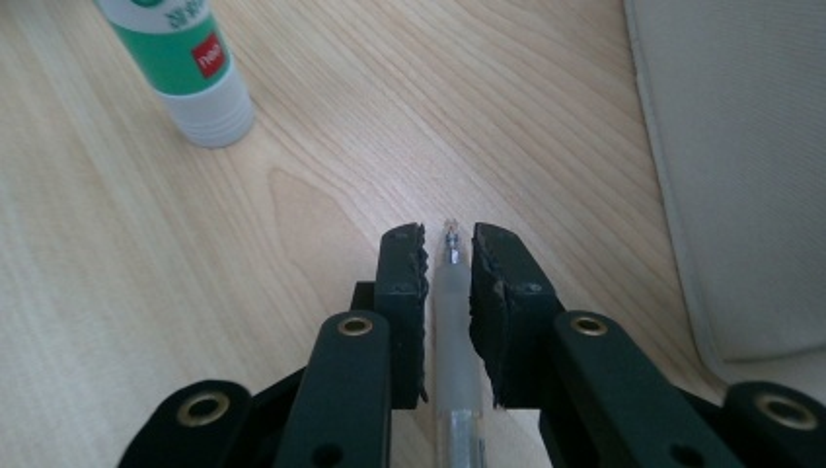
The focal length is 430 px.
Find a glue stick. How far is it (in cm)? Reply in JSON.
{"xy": [168, 32], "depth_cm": 10.7}
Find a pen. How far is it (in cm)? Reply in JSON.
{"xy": [460, 445], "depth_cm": 8.9}
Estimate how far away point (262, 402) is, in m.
0.063
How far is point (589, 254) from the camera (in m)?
0.132
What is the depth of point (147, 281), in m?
0.125
